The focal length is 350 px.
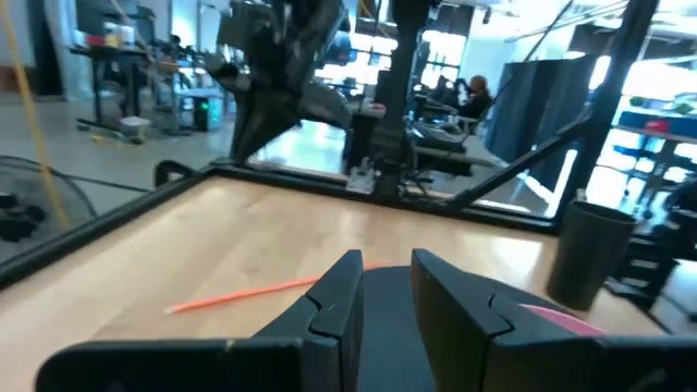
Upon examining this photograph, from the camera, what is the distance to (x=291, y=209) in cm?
63.6

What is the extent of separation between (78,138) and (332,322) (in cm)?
474.6

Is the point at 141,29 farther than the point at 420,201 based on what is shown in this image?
Yes

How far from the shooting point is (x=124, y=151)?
11.710ft

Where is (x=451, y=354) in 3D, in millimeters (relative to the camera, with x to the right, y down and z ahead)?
(21, 33, 75)

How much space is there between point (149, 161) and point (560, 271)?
12.345ft

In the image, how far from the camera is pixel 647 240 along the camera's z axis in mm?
726

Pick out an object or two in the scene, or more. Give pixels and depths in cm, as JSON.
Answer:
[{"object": "thin orange stick", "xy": [245, 293], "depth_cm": 38.6}]

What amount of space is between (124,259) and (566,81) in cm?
476.9

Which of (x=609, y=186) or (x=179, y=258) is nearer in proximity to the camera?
(x=179, y=258)

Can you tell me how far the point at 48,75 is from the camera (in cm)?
498.3

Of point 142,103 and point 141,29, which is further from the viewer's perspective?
point 142,103

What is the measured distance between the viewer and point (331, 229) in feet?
1.909

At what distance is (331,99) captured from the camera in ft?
1.099

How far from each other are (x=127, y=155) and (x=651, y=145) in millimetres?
6063

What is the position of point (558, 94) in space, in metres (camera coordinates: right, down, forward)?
(2.471, -1.259, 4.181)

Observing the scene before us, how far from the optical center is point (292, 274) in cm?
43.7

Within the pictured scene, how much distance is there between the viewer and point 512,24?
13.269 ft
